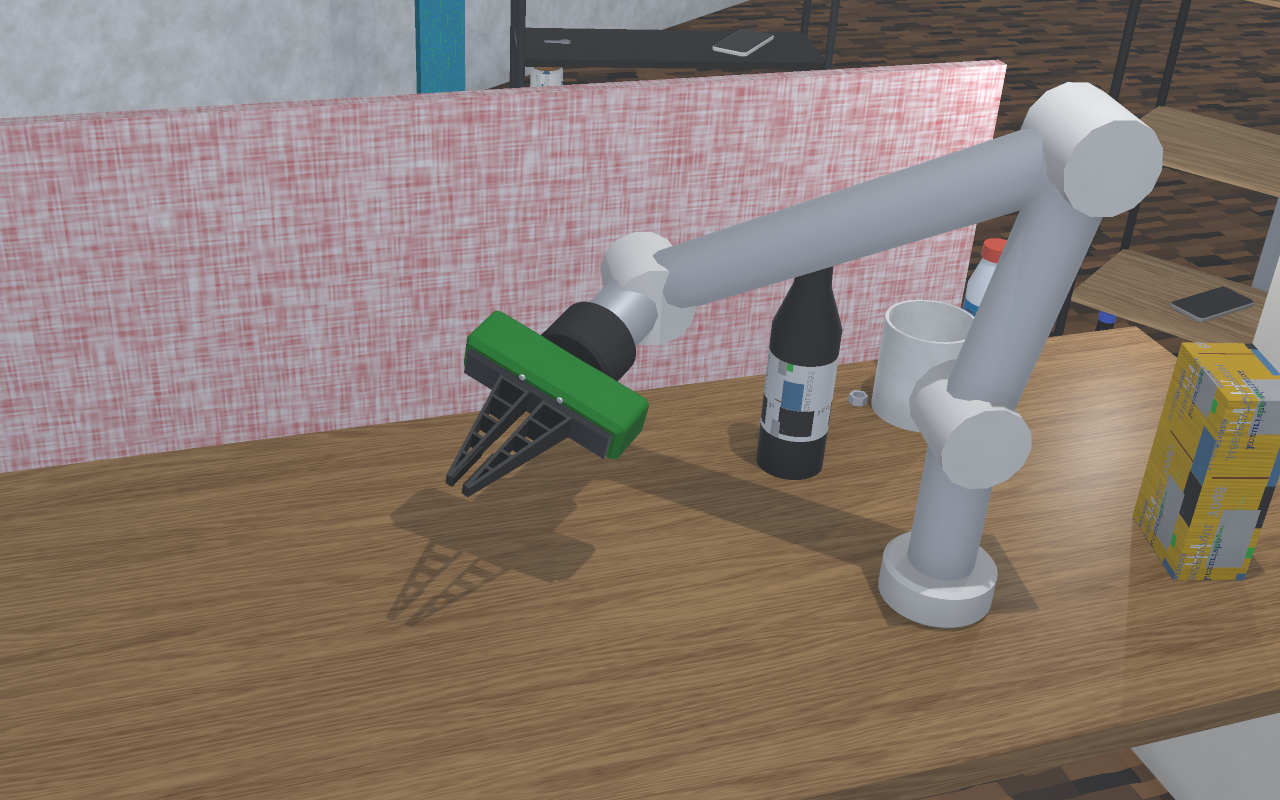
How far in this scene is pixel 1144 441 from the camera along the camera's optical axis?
137.0 cm

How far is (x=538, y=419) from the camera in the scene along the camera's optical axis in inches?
42.55

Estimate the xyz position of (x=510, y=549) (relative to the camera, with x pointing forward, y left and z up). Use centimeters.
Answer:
(116.9, 10.4, -12.1)

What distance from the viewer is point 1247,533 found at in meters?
1.163

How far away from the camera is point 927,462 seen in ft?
3.547

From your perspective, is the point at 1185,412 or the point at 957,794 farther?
the point at 957,794

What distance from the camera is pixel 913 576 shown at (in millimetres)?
1111

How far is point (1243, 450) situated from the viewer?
1.120m

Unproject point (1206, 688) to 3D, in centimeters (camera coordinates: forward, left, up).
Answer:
(107.2, -41.9, -21.3)

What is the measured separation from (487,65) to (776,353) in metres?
3.071

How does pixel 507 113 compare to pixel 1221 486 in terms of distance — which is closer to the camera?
pixel 1221 486

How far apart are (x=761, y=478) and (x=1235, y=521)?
1.275ft

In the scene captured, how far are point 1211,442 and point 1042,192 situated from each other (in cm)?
28.9

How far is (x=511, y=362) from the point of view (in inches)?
42.63

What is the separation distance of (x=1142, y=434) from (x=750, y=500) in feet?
1.342

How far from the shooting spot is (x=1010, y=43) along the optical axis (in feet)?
15.845

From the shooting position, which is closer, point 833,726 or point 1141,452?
point 833,726
